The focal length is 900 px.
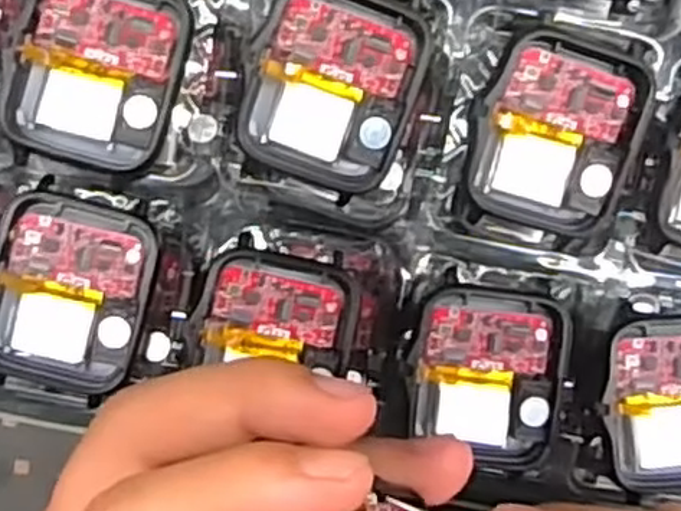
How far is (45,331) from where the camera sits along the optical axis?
0.208m

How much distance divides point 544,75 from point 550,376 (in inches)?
2.80

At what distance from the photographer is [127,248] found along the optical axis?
208 mm

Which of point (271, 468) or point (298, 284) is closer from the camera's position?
point (271, 468)

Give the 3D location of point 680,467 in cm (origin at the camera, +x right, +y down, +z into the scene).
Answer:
(8.4, 5.2, 22.5)

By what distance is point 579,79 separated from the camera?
0.681 ft

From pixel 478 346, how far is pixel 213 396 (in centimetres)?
7.5

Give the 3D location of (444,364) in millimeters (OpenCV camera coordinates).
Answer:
(25, 26, 218)

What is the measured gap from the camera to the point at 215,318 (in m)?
0.212

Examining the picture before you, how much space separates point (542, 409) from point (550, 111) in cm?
7.1

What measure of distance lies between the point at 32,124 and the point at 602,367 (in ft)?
0.481

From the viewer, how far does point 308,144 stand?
8.22 inches

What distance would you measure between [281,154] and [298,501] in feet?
0.299

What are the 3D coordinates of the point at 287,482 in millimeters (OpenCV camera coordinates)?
(-9, 37, 144)

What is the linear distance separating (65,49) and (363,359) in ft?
0.334

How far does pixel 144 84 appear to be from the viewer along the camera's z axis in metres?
0.201

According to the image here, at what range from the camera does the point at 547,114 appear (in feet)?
0.686

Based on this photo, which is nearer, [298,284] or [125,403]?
[125,403]

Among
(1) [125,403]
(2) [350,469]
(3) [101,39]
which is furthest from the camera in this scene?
(3) [101,39]

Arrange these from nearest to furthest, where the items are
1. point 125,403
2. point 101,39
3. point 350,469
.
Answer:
point 350,469
point 125,403
point 101,39

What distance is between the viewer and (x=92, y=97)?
0.662 ft

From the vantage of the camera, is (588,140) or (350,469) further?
(588,140)

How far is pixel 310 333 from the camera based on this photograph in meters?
0.215
